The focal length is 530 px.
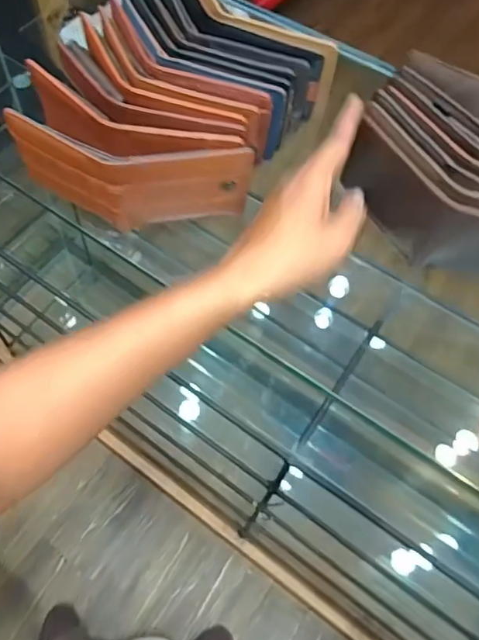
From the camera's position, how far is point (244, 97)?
456mm

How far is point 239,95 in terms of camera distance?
456mm

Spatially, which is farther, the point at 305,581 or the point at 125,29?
the point at 305,581

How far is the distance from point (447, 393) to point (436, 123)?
108.8cm

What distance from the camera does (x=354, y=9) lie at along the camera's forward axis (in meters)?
2.49

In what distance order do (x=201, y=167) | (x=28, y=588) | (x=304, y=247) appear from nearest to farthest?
(x=304, y=247), (x=201, y=167), (x=28, y=588)

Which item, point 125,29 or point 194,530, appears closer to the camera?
point 125,29

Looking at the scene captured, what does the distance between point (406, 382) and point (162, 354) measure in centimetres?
117.9

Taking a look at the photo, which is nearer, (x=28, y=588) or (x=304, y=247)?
(x=304, y=247)

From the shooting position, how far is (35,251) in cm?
149.7

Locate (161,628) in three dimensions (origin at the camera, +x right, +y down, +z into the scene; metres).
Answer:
(-0.196, 0.753, 1.341)

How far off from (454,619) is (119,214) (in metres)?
1.19

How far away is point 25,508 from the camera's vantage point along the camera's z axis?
4.708ft

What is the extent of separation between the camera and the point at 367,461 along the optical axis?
1.46 meters

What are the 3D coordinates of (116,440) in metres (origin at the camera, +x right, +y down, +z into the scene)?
(-0.330, 0.314, 1.409)

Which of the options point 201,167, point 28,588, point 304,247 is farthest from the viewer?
point 28,588

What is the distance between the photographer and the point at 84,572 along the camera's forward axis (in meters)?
1.37

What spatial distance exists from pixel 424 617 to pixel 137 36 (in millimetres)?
1304

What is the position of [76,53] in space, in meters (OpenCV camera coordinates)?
(-0.148, -0.241, 0.456)

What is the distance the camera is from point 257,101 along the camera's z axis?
0.46 m

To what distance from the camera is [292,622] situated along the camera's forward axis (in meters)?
1.36

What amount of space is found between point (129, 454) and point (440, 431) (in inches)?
32.04

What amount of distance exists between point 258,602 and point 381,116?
127.9cm
